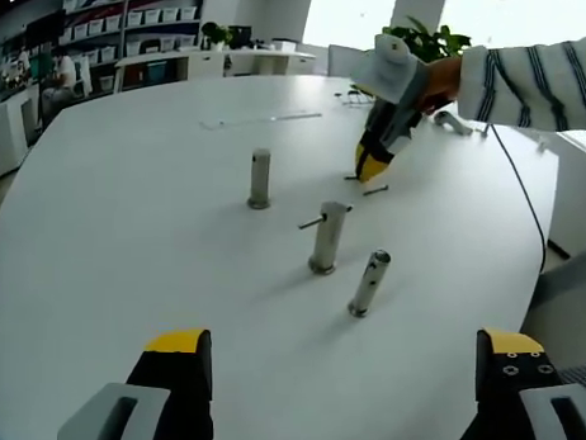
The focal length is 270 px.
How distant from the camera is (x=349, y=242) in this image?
27.0 cm

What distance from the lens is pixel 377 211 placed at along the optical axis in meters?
0.320

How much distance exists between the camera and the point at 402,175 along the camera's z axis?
0.409 m

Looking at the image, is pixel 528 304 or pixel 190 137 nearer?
pixel 528 304

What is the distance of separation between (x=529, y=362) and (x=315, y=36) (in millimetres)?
4494

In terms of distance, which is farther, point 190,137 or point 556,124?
point 190,137

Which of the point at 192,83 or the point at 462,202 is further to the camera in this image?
the point at 192,83

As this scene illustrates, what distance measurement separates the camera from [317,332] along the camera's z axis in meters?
0.187

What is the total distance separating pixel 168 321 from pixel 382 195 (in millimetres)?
299

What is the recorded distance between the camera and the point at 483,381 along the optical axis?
0.208 ft

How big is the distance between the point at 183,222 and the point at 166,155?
178 mm

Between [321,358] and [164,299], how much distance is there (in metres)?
0.130

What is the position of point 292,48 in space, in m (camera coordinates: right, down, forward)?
(-0.106, -2.465, 3.340)

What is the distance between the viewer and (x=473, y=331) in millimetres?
185

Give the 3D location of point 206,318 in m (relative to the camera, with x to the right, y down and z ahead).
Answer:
(-0.068, 0.074, 0.187)

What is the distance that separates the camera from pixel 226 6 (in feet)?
12.813

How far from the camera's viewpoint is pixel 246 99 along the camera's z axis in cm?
68.4
